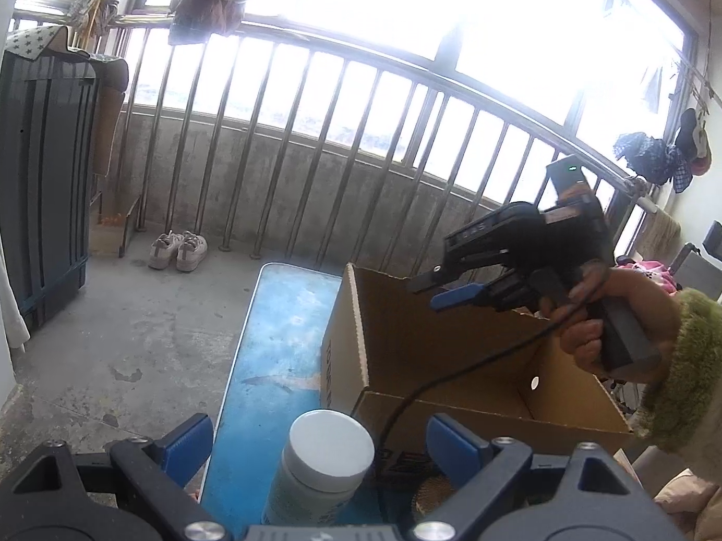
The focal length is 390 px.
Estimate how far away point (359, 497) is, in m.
0.315
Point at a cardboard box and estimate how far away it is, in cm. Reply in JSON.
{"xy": [384, 345], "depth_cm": 49.3}
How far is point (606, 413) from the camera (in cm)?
34.2
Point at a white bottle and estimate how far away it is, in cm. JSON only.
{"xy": [329, 453], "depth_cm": 21.5}
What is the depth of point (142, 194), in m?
1.657
